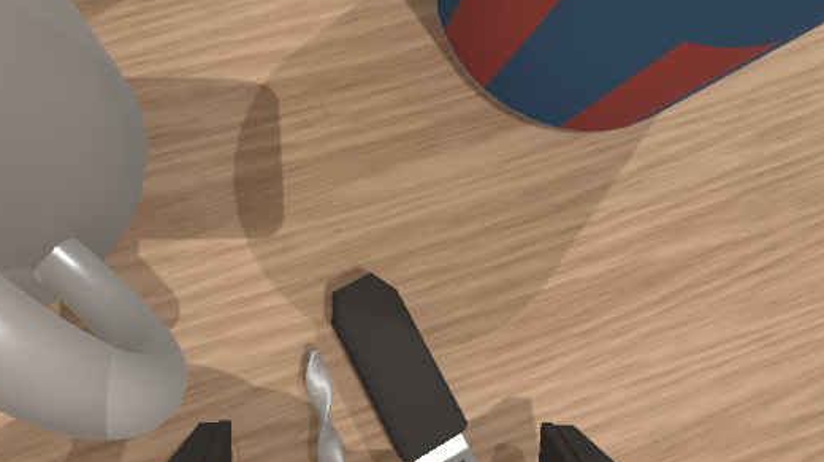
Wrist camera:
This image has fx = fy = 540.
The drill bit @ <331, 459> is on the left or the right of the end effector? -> Left.
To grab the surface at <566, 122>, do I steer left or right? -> Right.
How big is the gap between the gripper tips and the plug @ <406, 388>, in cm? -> Approx. 1.2cm.
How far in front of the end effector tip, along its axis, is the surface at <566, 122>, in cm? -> Approx. 3.0cm.
